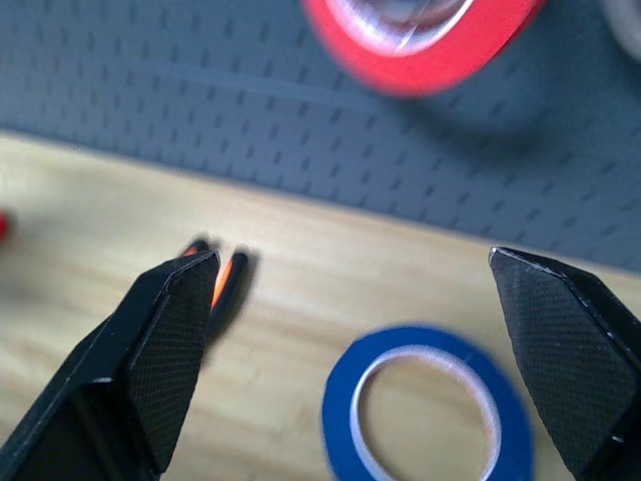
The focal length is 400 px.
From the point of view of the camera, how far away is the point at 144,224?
327 mm

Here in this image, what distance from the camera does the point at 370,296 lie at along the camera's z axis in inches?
10.88

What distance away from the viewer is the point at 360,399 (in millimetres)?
230

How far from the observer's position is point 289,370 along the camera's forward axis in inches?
9.59

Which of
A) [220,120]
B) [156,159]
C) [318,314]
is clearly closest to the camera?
[318,314]

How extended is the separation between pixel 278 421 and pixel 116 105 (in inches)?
11.79

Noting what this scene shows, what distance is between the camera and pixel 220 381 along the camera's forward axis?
0.24 m

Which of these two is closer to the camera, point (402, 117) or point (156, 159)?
point (402, 117)

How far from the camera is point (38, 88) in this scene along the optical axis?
1.192ft

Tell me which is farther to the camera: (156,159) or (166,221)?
(156,159)

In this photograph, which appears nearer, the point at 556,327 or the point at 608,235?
the point at 556,327

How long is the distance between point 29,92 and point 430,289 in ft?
1.33

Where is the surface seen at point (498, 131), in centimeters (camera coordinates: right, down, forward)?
(11.8, -7.0, 25.5)

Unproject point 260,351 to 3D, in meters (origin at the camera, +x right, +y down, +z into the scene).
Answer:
(-0.036, 0.072, 0.252)

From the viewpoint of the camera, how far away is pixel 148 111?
0.34 m

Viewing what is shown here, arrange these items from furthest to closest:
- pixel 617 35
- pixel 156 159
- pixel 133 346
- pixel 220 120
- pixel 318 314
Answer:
pixel 156 159
pixel 220 120
pixel 318 314
pixel 617 35
pixel 133 346

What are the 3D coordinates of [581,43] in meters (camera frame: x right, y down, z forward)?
(0.137, -0.101, 0.203)

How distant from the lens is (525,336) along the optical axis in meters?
0.09

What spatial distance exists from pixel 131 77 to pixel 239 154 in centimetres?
10.5

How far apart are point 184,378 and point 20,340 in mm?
257

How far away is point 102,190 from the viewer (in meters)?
0.36

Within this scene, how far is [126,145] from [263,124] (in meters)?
0.16

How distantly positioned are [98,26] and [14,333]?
0.23 m
